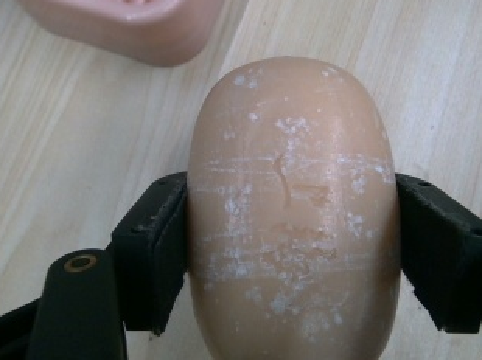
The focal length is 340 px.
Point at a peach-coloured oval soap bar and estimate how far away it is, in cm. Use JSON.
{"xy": [294, 211], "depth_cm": 7.3}
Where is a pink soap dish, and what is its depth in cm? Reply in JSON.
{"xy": [151, 24], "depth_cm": 11.7}
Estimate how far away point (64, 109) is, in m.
0.147
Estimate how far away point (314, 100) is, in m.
0.080
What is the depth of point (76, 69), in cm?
15.0
